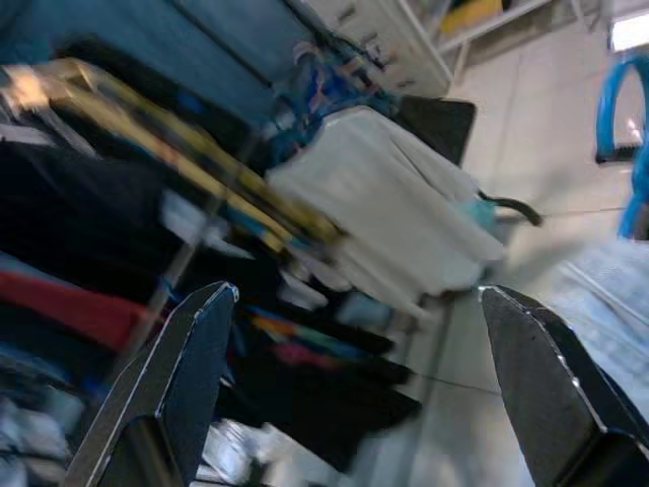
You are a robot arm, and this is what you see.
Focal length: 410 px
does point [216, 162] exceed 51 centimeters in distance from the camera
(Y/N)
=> Y
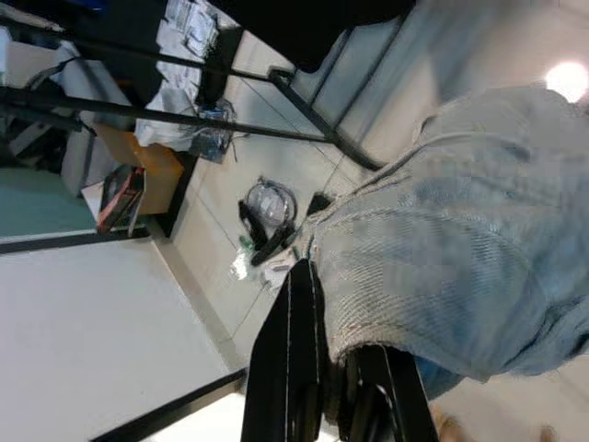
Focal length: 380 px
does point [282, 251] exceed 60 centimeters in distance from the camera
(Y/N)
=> Y
